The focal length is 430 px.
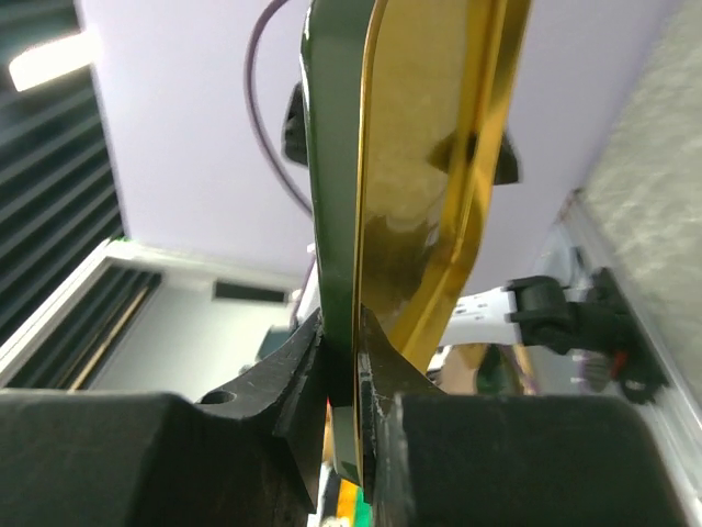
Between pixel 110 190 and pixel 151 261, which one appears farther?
pixel 110 190

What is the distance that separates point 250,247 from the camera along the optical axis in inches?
36.42

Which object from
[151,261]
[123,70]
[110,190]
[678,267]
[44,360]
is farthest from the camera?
[110,190]

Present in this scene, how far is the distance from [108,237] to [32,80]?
2.977ft

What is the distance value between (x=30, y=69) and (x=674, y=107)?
2.48 metres

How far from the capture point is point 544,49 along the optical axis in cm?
62.6

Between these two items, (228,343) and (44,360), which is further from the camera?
(228,343)

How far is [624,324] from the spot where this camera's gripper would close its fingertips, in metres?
0.53

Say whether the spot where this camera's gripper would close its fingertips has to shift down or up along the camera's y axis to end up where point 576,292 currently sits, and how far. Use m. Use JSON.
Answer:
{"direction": "down", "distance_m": 0.032}

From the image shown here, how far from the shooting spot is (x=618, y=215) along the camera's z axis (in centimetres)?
62.3

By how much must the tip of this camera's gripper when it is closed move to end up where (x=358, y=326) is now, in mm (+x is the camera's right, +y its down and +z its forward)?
(5, -2, -38)

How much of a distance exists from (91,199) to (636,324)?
2659 mm

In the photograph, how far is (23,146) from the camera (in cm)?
194.3

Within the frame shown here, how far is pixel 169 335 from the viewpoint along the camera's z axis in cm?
297.4

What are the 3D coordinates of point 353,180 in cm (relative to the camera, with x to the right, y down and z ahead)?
(-0.1, -1.6, 8.5)

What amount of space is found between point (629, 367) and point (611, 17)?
18.64 inches

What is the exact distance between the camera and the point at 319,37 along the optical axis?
0.243 feet

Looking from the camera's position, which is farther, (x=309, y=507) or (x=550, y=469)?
(x=309, y=507)

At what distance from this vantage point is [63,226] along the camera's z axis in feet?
7.03

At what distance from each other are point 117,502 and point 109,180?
2.94 meters

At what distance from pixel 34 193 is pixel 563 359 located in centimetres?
226.4

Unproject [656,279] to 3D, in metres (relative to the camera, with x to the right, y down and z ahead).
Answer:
(0.359, 0.022, 0.516)

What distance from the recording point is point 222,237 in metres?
0.92

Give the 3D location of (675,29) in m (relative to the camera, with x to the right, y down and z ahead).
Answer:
(0.415, -0.305, 0.561)

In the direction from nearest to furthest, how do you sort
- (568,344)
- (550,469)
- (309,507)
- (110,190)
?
1. (550,469)
2. (309,507)
3. (568,344)
4. (110,190)

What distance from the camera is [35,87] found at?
2.01 meters

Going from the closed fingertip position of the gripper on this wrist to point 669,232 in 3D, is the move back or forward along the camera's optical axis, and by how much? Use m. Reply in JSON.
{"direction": "forward", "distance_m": 0.357}
